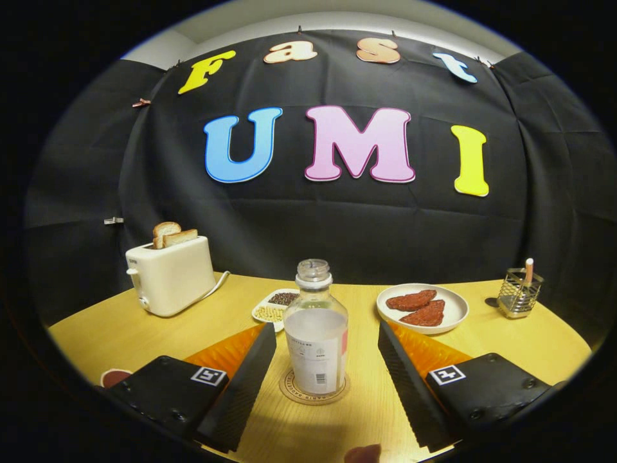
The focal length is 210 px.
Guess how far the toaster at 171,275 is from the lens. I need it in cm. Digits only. 38.1
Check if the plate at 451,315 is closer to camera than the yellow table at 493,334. no
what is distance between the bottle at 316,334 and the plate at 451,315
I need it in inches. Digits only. 13.4
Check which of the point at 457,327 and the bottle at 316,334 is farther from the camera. point at 457,327
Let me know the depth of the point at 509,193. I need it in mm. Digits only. 500
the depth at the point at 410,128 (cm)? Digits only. 54.5
